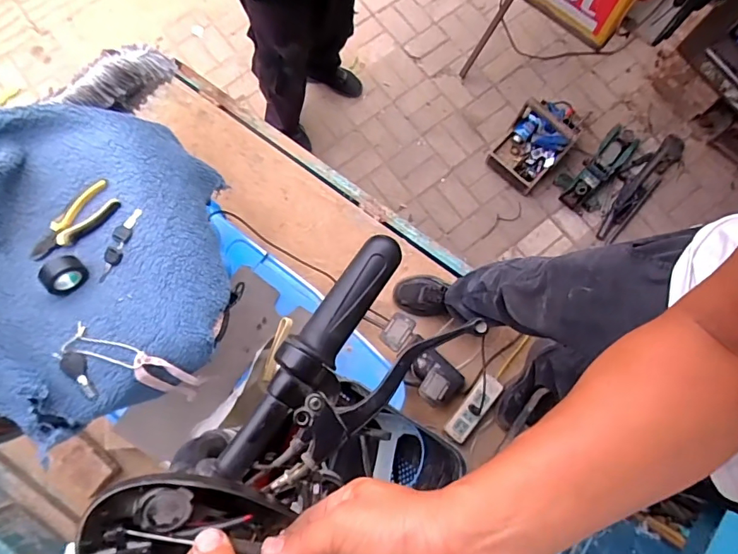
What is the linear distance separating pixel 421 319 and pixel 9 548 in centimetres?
101.2

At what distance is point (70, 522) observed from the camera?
117.4 centimetres

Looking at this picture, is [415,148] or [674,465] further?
[415,148]

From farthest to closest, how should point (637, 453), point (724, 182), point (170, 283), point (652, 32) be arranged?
point (724, 182) > point (652, 32) > point (170, 283) > point (637, 453)

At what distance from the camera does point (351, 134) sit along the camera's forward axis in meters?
1.951

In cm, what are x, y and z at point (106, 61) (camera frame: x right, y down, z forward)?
(-54.5, -44.8, 101.4)

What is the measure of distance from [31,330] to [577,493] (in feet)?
2.440

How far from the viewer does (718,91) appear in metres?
1.802

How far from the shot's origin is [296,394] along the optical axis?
1.203 feet

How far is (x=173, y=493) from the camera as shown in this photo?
302mm

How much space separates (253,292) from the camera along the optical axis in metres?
1.097

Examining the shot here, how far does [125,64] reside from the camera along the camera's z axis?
40.25 inches

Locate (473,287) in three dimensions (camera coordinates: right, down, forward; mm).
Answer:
(233, 24, 1060)

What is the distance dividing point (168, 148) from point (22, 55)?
1.726 meters

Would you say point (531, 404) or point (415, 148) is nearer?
point (531, 404)

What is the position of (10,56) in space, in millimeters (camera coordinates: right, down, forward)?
(-1453, -895, 1995)

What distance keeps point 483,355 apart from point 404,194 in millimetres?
856

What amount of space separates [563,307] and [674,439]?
43.1 cm

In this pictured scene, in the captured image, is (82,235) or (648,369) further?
(82,235)

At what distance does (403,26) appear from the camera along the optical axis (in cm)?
198.3

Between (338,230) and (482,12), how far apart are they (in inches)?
52.06

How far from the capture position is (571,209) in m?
1.858

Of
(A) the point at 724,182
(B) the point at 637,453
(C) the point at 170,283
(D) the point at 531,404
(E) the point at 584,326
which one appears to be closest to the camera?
(B) the point at 637,453
